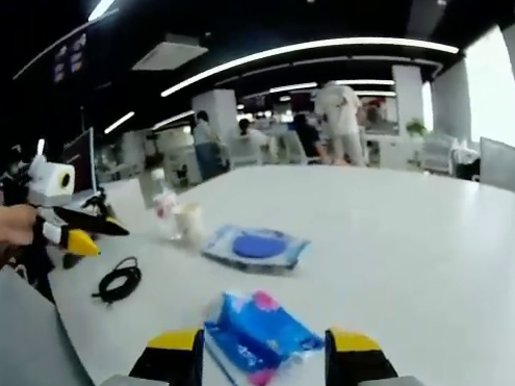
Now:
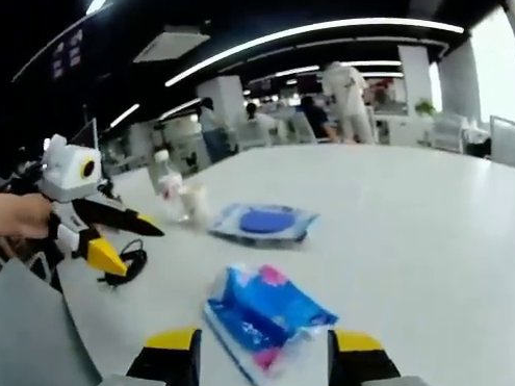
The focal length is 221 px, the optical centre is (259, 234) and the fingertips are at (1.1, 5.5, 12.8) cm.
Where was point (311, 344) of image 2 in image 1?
[301, 367]
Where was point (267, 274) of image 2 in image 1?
[261, 299]
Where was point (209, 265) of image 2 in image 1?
[203, 287]
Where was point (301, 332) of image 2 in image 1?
[293, 356]
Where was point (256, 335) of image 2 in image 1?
[251, 358]
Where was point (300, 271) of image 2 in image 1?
[291, 297]
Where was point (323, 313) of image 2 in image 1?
[312, 338]
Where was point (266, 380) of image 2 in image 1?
out of view
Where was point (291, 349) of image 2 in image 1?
[284, 371]
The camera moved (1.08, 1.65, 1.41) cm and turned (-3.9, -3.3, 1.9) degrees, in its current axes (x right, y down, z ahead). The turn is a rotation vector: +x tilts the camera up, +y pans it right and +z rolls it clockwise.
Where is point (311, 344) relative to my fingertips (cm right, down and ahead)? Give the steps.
Same point in image 1: (301, 367)
Lens distortion: too large to triangulate
Depth ~ 19.5 cm
Right of the camera ~ 5.1 cm
Down from the camera ~ 10.9 cm
Offset = (right, down, depth) - fingertips = (5.1, 10.9, 19.5) - (1.1, 5.5, 12.8) = (4.0, 5.4, 6.7) cm
Between the fingers? no
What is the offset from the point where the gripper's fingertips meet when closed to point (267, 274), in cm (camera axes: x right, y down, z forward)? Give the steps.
Same point in image 1: (261, 299)
Lens distortion: small
With the camera's turn undone = (261, 299) rotated by (3.9, 3.3, -1.9) degrees = (275, 283)
Disparity in y = 283 - 274 = 9 px, too small to triangulate
Depth ~ 27.9 cm
Right of the camera = (x - centre x) * depth / focal length = (267 - 259) * 27.9 / 221 = 1.0 cm
Down from the camera = (y - centre y) * depth / focal length = (274 - 234) * 27.9 / 221 = 5.0 cm
Offset = (right, down, depth) - fingertips = (1.0, 5.0, 27.9) - (1.1, 5.5, 12.8) = (-0.1, -0.5, 15.1) cm
Between the fingers? no
